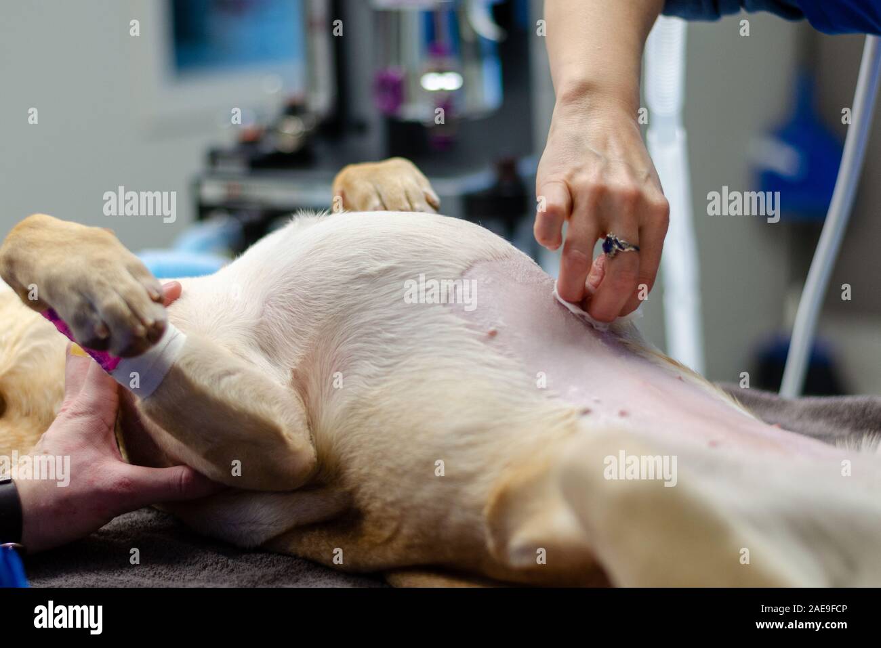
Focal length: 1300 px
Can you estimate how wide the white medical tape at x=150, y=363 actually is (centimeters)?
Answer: Something like 2.1 cm.
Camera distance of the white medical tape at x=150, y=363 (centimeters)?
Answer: Looks like 82.5 cm.
